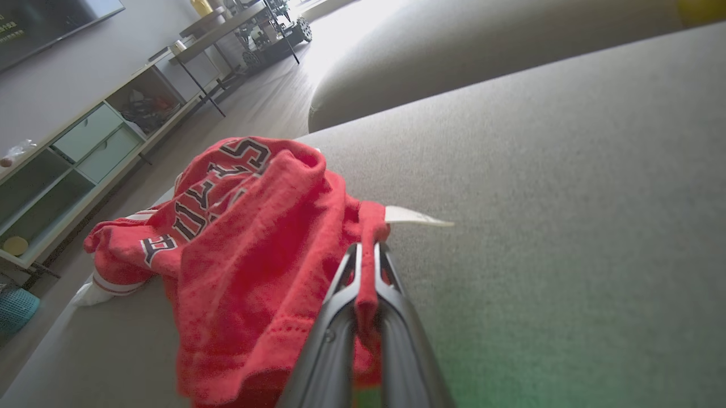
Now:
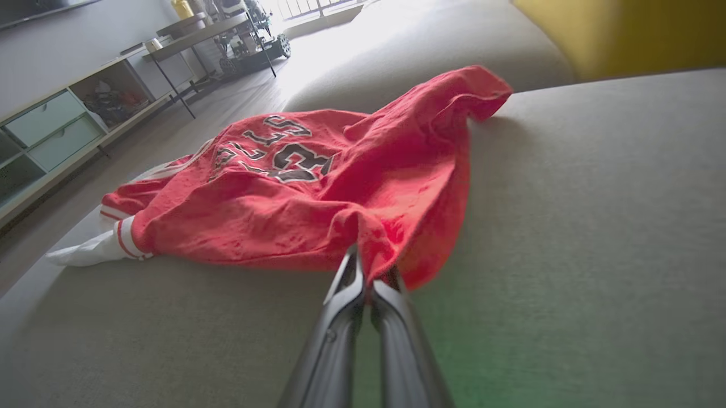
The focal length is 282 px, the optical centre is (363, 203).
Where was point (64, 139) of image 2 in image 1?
[107, 151]
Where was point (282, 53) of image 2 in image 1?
[303, 38]
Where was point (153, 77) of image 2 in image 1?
[181, 80]
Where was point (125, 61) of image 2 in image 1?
[153, 67]
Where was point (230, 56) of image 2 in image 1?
[252, 49]
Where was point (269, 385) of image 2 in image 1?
out of view
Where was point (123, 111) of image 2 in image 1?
[158, 118]
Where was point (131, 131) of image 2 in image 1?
[168, 135]
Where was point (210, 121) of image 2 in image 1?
[239, 118]
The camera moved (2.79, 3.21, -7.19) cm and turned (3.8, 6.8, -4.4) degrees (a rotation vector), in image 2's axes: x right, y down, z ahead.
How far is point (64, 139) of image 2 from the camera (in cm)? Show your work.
Same point in image 1: (107, 151)
Lens distortion: too large to triangulate
Depth by eye ≈ 153.9 cm
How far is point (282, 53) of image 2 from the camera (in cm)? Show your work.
Same point in image 1: (303, 38)
Lens distortion: small
Corrected for the turn = (303, 38) rotated by (-3.8, -6.8, 4.4) degrees = (282, 52)
Parallax in y = 52 - 53 = -1 px, too small to triangulate
Depth by eye ≈ 246.2 cm
